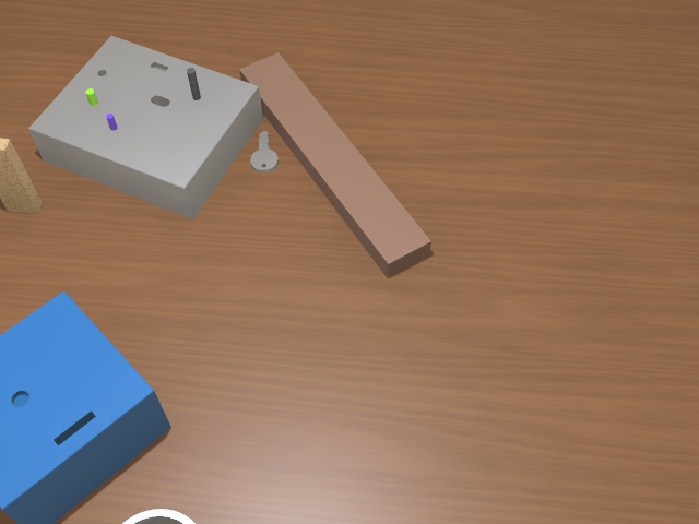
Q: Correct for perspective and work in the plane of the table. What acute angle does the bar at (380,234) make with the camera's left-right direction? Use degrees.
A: about 59 deg
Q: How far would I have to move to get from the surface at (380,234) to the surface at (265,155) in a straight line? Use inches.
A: about 4.7in
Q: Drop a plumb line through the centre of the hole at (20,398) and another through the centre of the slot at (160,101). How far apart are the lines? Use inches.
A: about 9.8in
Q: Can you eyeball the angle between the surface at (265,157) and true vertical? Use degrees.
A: about 90 deg
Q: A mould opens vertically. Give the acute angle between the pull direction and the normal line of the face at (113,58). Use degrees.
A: about 0 deg
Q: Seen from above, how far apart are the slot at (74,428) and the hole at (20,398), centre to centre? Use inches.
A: about 1.5in
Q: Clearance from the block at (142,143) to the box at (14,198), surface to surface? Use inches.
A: about 1.3in
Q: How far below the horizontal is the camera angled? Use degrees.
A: about 57 deg
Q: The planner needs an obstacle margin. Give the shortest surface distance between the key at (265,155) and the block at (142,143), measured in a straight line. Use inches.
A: about 0.2in
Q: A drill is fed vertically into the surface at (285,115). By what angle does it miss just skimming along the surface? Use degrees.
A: about 90 deg
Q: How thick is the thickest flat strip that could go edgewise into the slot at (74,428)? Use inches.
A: about 0.2in
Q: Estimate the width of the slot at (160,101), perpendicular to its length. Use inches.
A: about 0.3in
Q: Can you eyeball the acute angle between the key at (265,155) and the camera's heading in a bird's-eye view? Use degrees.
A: about 8 deg
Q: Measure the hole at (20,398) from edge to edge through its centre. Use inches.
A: about 0.4in
